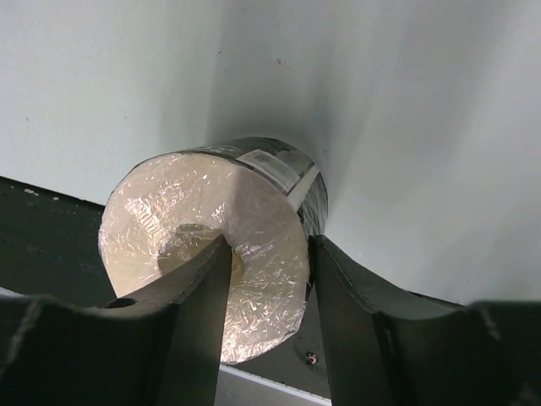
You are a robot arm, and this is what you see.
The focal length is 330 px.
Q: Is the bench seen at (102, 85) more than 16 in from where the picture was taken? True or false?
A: False.
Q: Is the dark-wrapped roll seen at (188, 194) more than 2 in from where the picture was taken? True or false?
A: True.
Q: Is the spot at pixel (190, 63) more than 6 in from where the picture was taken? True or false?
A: True.
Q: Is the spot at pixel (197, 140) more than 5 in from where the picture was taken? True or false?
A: True.
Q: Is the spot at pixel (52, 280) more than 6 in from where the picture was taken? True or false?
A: True.
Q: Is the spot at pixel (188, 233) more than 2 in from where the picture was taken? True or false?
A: True.
